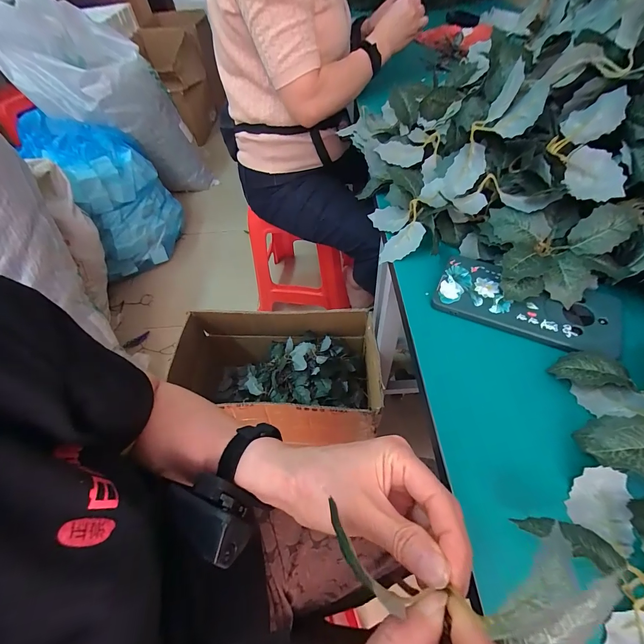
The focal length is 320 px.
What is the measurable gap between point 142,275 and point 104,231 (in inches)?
9.72

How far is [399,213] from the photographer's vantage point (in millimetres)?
411

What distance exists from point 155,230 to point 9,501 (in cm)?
152.6

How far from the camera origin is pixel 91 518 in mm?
180

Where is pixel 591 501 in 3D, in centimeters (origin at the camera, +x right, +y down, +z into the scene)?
(18.3, 12.3, 22.0)

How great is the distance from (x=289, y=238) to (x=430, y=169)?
105.4 centimetres

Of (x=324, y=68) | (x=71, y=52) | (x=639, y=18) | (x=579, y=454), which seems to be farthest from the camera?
(x=71, y=52)

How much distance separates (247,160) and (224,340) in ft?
1.829

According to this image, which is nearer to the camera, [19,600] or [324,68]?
[19,600]

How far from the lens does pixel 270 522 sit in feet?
1.261

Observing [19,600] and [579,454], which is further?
[579,454]

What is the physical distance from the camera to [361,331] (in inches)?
37.01

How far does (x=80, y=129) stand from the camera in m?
1.439

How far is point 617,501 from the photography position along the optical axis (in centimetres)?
22.1

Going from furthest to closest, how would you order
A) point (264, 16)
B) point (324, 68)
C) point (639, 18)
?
1. point (324, 68)
2. point (264, 16)
3. point (639, 18)

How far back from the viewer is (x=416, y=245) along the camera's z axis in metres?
0.368

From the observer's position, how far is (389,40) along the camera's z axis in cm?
66.8

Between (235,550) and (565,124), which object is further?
(565,124)

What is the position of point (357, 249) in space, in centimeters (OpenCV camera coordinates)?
(9.0, -18.4, 81.5)

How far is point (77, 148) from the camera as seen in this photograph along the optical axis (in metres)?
1.173

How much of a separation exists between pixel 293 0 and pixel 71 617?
0.787 meters

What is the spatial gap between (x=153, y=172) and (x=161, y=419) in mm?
1566

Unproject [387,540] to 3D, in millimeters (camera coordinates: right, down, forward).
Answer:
(36, 120, 176)
